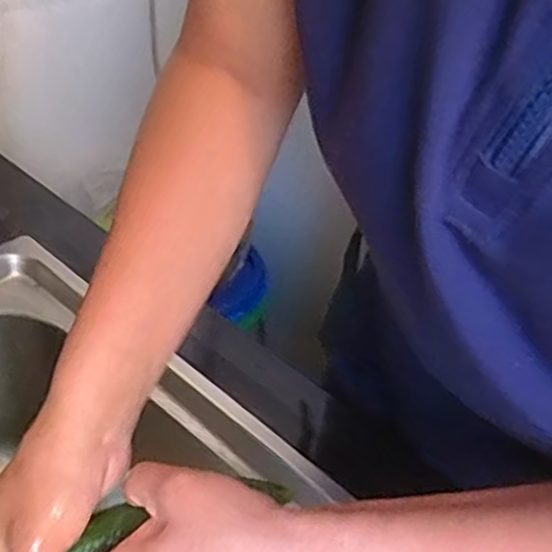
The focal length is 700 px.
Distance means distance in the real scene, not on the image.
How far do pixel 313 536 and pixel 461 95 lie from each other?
0.576ft

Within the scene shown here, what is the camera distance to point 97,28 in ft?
3.063

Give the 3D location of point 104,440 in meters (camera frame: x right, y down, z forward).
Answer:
(-0.085, 0.081, 0.331)

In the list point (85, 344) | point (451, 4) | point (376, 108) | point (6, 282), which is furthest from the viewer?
point (6, 282)

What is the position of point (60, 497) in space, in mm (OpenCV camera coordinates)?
(-103, 105, 313)

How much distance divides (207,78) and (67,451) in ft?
0.647

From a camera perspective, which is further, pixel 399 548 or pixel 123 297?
pixel 123 297

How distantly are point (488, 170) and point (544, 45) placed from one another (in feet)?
0.136

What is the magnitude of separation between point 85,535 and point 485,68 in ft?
0.856

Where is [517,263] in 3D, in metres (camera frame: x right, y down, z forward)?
(0.080, -0.003, 0.244)

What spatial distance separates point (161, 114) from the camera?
1.234 feet

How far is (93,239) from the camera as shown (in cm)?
68.2

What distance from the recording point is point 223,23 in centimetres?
34.3

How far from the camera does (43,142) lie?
0.923 metres

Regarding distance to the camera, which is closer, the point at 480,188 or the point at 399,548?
the point at 480,188

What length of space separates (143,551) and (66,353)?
0.105 metres

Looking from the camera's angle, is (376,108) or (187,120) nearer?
(376,108)

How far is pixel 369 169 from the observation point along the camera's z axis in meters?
0.277

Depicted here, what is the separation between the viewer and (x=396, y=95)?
0.249 metres

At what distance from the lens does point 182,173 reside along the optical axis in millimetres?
364

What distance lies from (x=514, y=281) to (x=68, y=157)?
0.806 m

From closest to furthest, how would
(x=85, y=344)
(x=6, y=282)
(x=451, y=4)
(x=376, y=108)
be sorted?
(x=451, y=4) → (x=376, y=108) → (x=85, y=344) → (x=6, y=282)

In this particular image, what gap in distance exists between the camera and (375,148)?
0.885 ft
